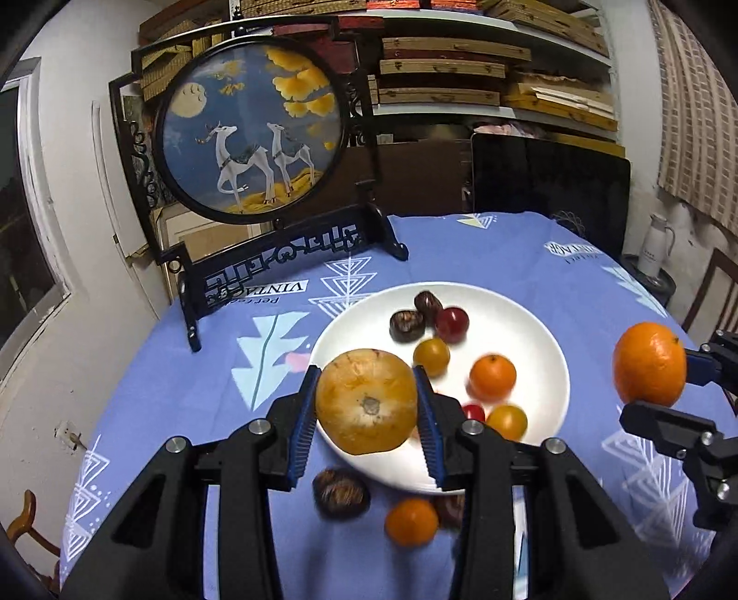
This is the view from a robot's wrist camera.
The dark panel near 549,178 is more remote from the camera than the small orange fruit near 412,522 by 0.799 m.
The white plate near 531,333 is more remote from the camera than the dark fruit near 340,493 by 0.101 m.
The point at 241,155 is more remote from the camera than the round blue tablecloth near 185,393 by 0.055 m.
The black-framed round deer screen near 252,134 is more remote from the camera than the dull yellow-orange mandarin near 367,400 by 0.239 m.
